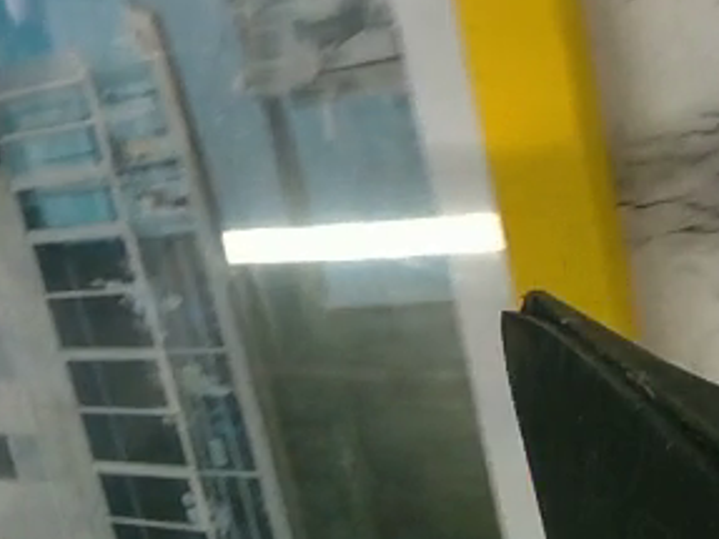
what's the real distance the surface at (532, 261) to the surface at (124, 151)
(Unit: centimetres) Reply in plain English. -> The straight-line distance between the surface at (532, 261) and the surface at (124, 151) is 11.5 cm.
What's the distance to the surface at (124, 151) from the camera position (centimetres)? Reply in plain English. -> From where the picture was taken, the surface at (124, 151) is about 26.1 cm away.
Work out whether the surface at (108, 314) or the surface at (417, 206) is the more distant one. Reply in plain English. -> Looking at the surface at (108, 314) and the surface at (417, 206), the one further back is the surface at (108, 314).
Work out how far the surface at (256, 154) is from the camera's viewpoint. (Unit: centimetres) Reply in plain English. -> The estimated depth of the surface at (256, 154) from the camera is 24.5 cm.
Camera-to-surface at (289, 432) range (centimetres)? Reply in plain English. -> From the lens, the surface at (289, 432) is about 27.0 cm away.
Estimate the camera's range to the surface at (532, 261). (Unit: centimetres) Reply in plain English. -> From where the picture was taken, the surface at (532, 261) is about 21.3 cm away.
